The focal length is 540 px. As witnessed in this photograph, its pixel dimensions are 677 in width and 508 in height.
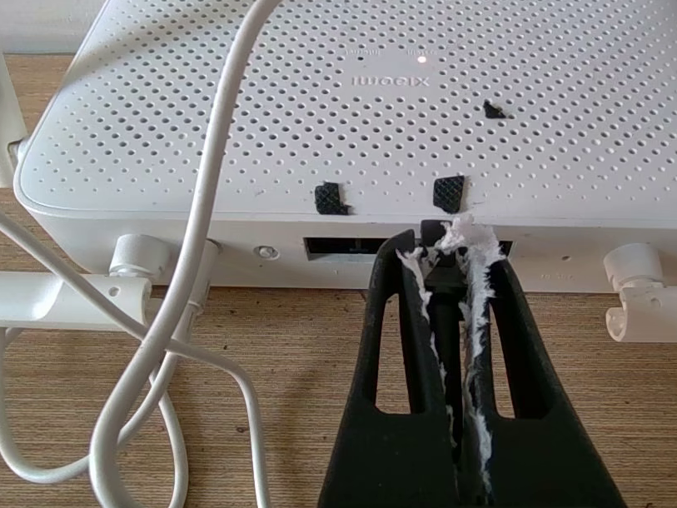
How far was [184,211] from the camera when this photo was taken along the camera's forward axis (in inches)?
5.47

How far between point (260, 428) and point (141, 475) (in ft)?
0.10

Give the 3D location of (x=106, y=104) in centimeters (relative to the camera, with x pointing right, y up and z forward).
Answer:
(-6.4, 4.2, 16.1)

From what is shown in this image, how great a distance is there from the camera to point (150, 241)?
145 mm

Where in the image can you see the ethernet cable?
(445, 334)

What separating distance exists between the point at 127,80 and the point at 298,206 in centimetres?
7.0

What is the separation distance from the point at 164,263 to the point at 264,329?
3.3 centimetres

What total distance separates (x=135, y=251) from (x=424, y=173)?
75 mm

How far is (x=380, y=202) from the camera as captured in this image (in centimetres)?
13.5

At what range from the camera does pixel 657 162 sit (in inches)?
5.36

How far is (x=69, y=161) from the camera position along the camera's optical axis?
5.92 inches

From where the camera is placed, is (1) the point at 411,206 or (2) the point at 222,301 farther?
(2) the point at 222,301

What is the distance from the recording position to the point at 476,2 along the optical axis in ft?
0.58

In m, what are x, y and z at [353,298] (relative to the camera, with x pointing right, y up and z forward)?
(0.005, -0.013, 0.160)

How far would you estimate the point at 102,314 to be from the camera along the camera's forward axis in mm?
134

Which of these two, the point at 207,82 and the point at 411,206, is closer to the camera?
the point at 411,206

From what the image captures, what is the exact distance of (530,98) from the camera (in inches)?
5.95
